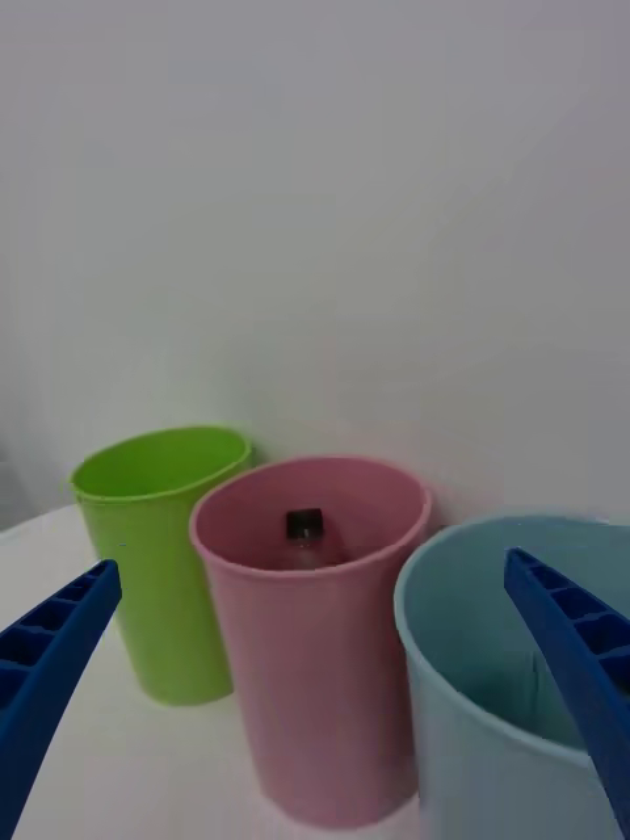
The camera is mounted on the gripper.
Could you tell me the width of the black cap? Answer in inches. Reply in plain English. I'd put it at 1.2 inches.
